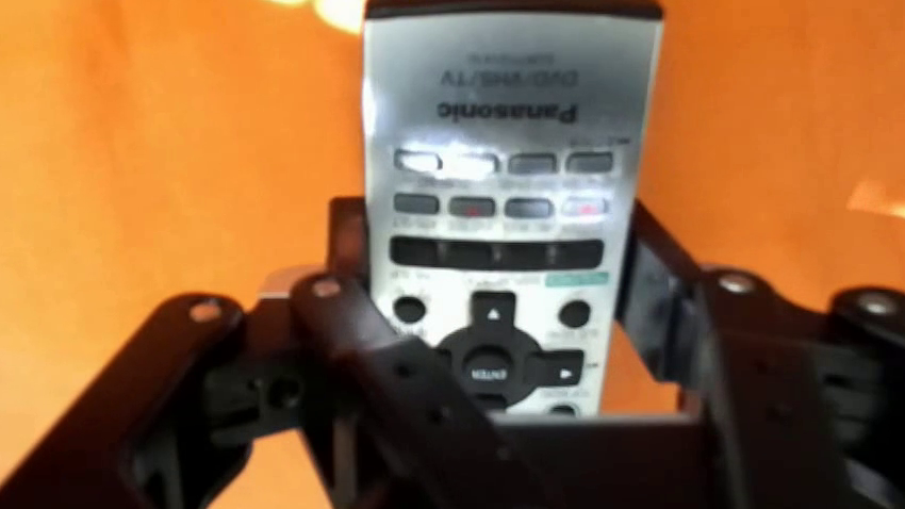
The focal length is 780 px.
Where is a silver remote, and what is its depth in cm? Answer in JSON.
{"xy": [508, 68], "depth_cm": 13.1}
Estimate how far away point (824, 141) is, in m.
0.208
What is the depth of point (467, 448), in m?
0.081
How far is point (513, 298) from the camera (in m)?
0.151
